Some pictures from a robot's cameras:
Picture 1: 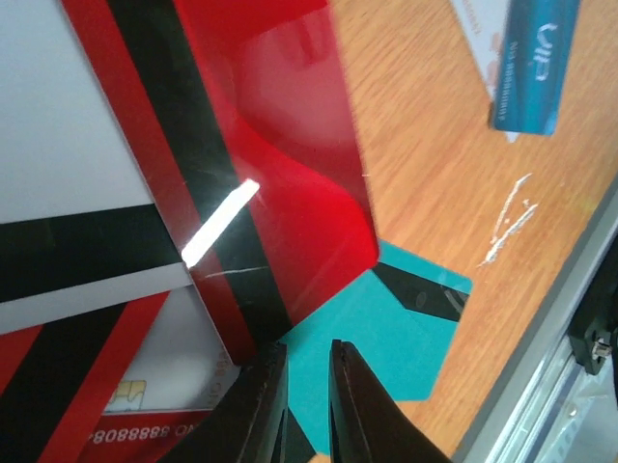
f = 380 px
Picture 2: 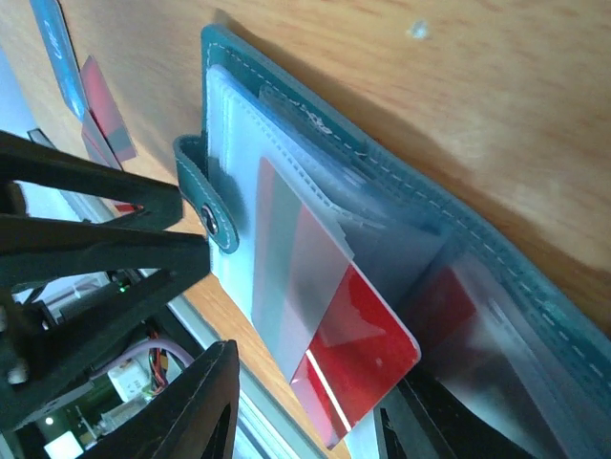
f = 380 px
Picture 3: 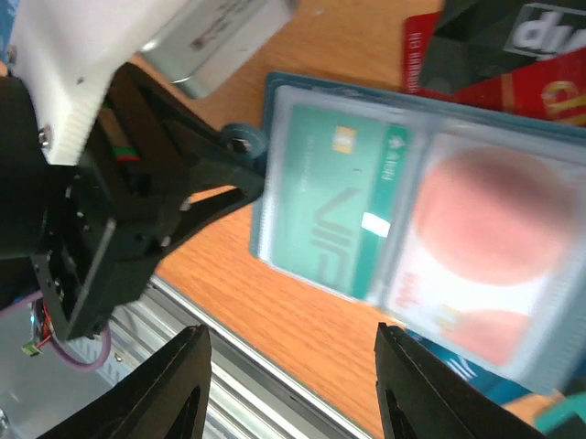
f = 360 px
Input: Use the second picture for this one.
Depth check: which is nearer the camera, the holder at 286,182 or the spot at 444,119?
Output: the spot at 444,119
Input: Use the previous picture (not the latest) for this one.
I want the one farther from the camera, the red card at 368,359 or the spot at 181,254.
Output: the spot at 181,254
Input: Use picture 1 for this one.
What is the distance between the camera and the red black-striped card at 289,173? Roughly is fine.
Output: roughly 9 cm
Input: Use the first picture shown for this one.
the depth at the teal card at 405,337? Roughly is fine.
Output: roughly 14 cm
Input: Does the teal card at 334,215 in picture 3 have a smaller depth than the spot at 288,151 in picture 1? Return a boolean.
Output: false
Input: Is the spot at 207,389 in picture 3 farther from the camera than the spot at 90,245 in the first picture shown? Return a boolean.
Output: true
